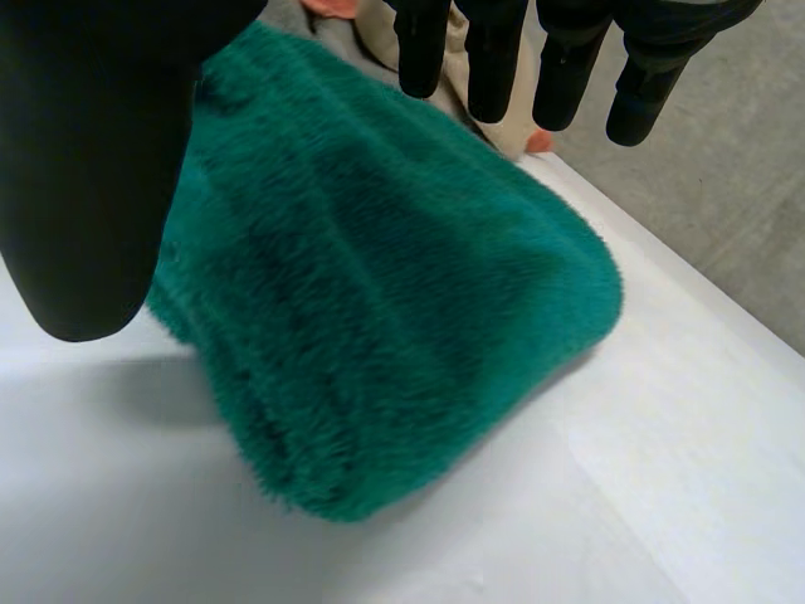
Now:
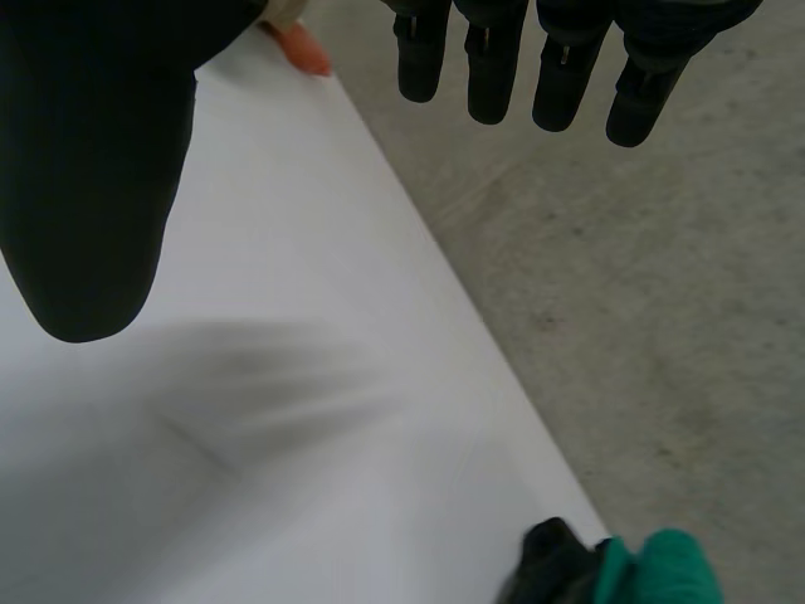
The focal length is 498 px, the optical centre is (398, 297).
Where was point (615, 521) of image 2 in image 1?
out of view
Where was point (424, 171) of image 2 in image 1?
[679, 214]
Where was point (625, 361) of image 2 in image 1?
out of view
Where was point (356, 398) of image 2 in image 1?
out of view
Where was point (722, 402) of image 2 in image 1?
out of view
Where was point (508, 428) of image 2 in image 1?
out of view
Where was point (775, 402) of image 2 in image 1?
out of view
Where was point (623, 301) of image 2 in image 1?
out of view
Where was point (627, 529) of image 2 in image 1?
out of view
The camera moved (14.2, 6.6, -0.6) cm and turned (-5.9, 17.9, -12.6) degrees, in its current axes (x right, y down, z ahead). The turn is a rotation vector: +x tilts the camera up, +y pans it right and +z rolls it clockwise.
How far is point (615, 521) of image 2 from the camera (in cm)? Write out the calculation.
Match in image 1: out of view, so can't triangulate
Depth ~ 59.8 cm
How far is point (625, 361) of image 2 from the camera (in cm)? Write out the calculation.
Match in image 1: out of view, so can't triangulate
Depth ~ 60.0 cm
